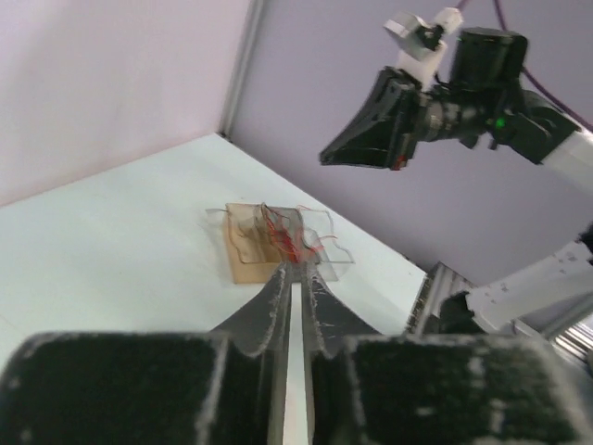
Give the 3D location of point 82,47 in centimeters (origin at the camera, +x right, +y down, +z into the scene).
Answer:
(-35.7, -29.2, 59.1)

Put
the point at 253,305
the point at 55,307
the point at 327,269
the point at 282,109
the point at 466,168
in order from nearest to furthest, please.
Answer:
1. the point at 253,305
2. the point at 55,307
3. the point at 327,269
4. the point at 466,168
5. the point at 282,109

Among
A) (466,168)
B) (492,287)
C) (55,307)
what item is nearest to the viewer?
(55,307)

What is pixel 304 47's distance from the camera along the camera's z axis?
89.2cm

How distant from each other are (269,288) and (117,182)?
2.484 ft

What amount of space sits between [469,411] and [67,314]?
617 millimetres

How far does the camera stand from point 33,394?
3.1 cm

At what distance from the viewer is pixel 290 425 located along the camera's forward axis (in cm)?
52.3

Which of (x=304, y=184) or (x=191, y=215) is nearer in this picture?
(x=191, y=215)

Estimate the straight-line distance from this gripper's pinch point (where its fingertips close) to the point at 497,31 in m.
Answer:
0.383

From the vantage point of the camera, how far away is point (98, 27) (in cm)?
59.3

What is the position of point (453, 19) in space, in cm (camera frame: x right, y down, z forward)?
(15.0, -20.1, 34.9)

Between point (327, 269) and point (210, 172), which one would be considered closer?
point (327, 269)

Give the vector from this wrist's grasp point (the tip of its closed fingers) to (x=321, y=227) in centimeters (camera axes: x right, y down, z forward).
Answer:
(5.2, -1.2, 70.6)

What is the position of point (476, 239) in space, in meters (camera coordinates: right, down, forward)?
(0.439, 0.036, 0.892)

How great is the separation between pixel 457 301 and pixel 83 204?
28.06 inches

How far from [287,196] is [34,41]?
58.2 cm

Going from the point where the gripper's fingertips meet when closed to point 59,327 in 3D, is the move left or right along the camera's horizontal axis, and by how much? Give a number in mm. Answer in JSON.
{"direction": "left", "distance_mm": 337}

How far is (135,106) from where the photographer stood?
0.756m

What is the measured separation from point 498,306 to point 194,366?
0.650 m

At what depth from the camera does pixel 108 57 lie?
2.097 feet

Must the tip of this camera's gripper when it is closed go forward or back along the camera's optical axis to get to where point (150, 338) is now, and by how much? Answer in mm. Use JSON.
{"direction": "back", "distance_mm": 115}

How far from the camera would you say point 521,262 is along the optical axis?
866mm

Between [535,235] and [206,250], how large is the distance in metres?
0.733

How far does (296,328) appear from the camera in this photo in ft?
2.136

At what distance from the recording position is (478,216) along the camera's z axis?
866 millimetres
